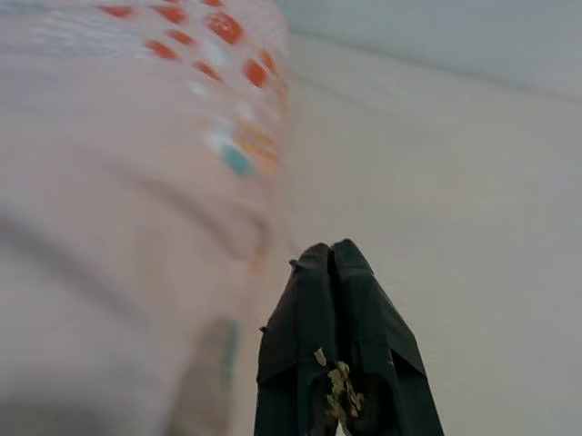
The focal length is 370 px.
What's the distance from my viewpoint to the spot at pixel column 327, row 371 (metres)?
Maybe 0.066 m.

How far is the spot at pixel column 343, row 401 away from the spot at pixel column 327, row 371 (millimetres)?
Straight line: 6 mm.

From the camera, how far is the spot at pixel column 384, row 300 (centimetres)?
Its depth is about 7.8 cm.

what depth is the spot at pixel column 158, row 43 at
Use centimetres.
I'd say 26.3 cm.

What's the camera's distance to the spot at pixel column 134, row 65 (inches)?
Approximately 9.3 in.

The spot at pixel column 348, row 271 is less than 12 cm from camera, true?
Yes.

